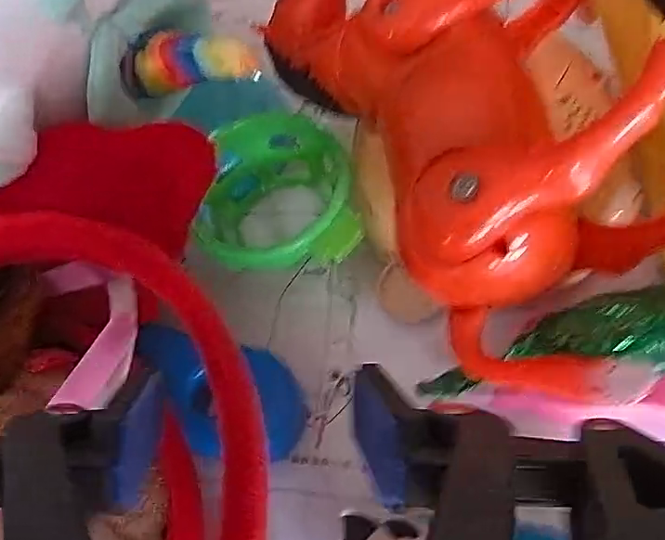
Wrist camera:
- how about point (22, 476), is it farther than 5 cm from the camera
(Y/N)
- Y
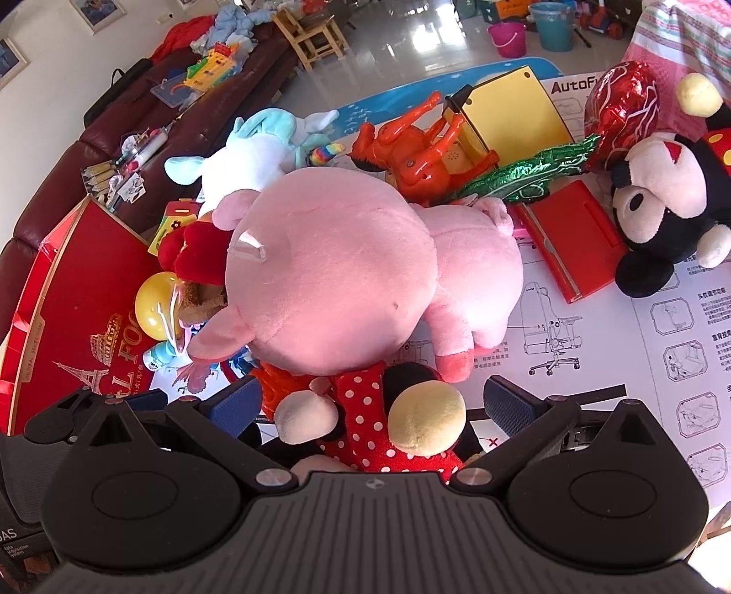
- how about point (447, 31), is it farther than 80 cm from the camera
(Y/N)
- Y
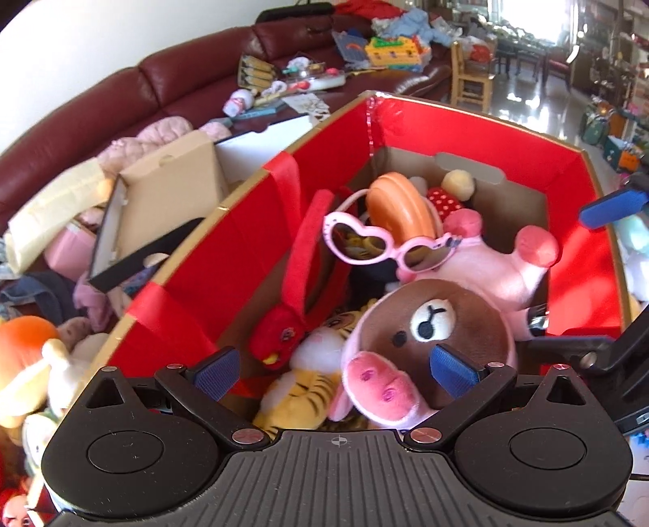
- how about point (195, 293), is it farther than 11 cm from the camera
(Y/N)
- Y
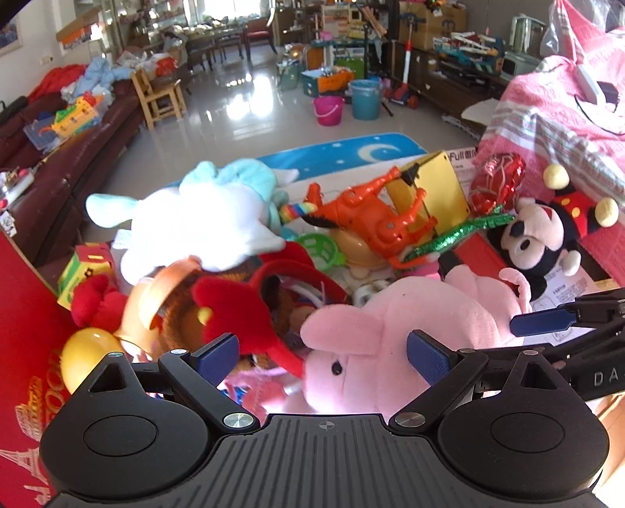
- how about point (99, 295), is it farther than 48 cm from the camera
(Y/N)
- N
